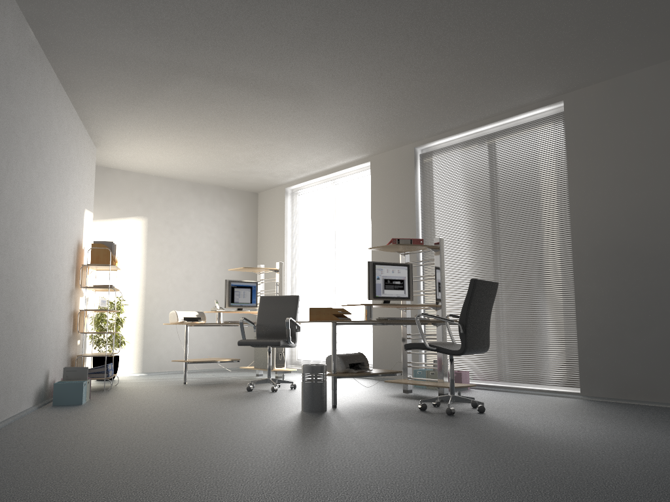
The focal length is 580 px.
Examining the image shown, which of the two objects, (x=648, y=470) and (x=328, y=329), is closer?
(x=648, y=470)

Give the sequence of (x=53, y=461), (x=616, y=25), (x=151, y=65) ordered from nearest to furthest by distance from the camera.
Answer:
(x=53, y=461), (x=616, y=25), (x=151, y=65)

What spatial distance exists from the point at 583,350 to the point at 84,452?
437cm

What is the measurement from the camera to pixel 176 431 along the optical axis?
3.80 metres

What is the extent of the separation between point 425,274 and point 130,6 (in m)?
4.40

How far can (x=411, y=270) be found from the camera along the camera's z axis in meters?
5.84

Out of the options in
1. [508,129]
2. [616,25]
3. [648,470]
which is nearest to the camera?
[648,470]

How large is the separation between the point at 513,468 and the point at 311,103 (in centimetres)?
431

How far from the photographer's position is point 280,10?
4266 mm

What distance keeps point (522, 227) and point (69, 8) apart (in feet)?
15.2

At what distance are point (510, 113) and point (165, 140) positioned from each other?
13.5 feet

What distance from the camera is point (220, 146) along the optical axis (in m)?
7.48

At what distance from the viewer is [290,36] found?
183 inches

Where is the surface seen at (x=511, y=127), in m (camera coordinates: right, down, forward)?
(1.93, -1.35, 6.35)

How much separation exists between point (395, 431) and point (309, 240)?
17.8ft

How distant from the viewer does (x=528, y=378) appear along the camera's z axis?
234 inches

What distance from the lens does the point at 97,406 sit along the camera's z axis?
502 centimetres

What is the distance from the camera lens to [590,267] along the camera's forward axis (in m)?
5.48

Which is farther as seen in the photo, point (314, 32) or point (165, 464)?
point (314, 32)

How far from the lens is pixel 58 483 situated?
2550mm

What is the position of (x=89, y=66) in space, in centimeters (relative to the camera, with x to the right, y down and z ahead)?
(-219, -165, 517)

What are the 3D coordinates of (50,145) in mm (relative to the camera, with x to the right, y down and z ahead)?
(-2553, -949, 5210)

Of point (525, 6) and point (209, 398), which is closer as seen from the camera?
point (525, 6)
